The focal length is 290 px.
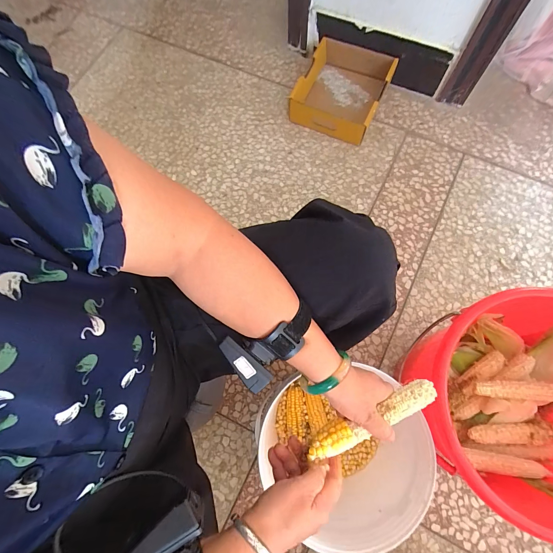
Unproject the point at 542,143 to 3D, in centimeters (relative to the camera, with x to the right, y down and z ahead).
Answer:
(73.9, -36.3, 80.4)

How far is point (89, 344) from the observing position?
7.22 inches

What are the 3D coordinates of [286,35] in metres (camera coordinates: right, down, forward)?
(0.032, -0.733, 0.932)

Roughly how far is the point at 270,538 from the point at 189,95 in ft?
3.506

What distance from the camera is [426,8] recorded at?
914 millimetres

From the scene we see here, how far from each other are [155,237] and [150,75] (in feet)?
3.371

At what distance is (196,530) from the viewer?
23.3cm

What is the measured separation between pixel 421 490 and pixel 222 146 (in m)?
0.911

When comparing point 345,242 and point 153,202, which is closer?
point 153,202

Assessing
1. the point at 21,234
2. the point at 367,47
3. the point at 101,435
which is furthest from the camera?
the point at 367,47

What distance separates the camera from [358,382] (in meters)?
0.299

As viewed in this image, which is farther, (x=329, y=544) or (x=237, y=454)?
(x=237, y=454)

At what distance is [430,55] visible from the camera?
2.532ft

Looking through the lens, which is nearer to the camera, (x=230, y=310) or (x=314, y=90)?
(x=230, y=310)

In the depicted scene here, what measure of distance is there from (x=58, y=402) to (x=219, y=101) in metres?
0.948

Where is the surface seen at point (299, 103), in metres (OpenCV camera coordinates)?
(0.066, -0.474, 0.830)

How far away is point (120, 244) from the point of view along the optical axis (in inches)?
7.28

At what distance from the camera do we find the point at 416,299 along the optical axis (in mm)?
702

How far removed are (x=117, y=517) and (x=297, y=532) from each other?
18.8cm

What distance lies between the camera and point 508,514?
323mm

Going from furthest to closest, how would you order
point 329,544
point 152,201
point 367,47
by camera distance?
point 367,47 > point 329,544 > point 152,201

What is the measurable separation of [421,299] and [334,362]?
510mm

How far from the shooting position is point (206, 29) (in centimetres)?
107.1
